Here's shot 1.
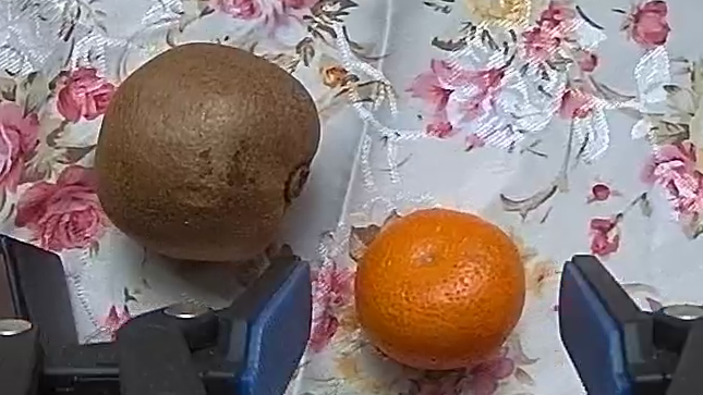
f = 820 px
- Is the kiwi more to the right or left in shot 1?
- left
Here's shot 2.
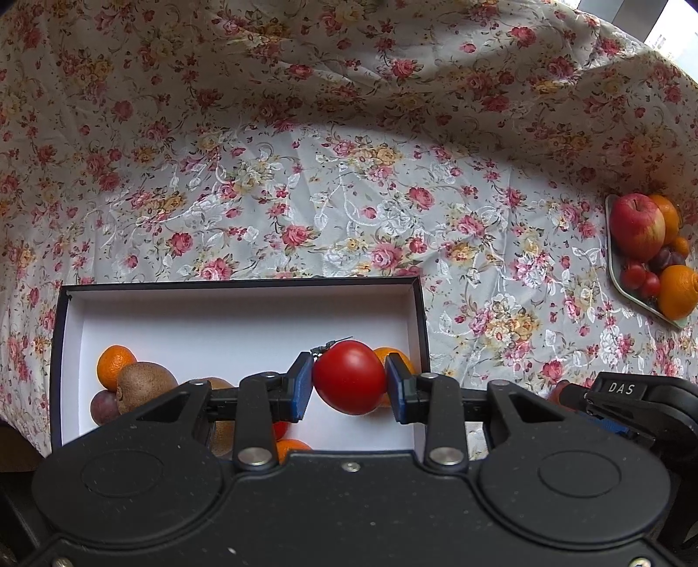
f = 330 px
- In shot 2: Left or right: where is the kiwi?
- left
